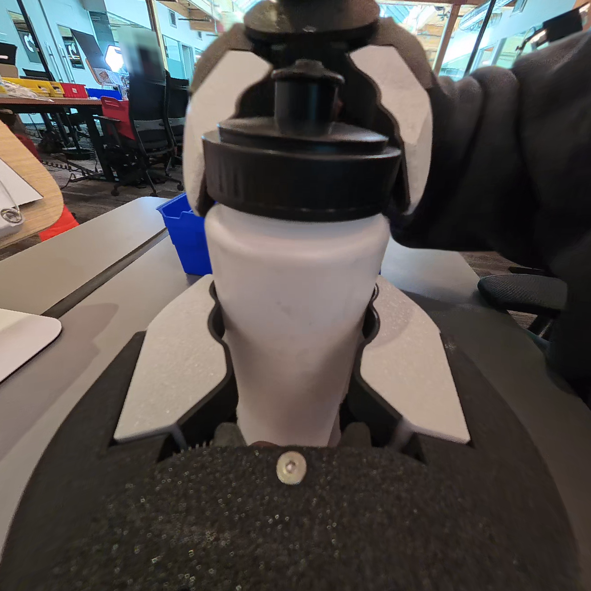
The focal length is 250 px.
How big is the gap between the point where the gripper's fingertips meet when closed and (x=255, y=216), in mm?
73

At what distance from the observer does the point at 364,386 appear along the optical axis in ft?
0.227

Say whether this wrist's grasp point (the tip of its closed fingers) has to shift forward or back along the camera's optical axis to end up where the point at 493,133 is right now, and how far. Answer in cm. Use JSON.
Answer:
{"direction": "forward", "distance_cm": 8.2}

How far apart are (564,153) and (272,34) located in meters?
0.253

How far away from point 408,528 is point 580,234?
325 mm

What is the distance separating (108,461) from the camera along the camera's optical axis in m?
0.053

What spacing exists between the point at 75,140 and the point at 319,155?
5201 millimetres

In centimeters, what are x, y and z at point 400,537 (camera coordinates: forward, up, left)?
(4.1, -4.0, -1.7)

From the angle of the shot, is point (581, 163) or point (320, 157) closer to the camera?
point (320, 157)

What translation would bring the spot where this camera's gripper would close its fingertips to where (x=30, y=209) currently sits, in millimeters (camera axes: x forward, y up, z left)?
(82, 68, 239)

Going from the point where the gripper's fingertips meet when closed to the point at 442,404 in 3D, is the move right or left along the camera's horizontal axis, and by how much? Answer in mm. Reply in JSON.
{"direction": "right", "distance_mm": 40}

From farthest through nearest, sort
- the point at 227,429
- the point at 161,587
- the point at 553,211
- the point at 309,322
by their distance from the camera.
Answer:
the point at 553,211 > the point at 309,322 > the point at 227,429 > the point at 161,587

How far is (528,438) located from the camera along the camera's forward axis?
0.058 m

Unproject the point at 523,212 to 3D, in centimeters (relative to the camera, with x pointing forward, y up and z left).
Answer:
(25.5, 8.5, -23.5)

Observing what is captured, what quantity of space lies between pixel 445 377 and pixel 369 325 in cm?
3.5

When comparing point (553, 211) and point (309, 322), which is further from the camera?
point (553, 211)

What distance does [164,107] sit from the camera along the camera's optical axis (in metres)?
2.462

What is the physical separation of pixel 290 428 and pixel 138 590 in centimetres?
9.7

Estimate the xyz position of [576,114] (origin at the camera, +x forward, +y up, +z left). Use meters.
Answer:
(0.199, 0.145, -0.225)

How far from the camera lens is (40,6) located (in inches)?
167.17

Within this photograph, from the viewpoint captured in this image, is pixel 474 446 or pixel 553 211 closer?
pixel 474 446

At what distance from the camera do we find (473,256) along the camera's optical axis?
210.2 centimetres

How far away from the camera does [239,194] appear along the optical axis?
2.66 inches

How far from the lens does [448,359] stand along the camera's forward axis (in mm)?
77

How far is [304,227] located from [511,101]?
0.926 feet

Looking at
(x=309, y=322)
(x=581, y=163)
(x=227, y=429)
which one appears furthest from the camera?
(x=581, y=163)

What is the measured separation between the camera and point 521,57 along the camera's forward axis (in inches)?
8.89
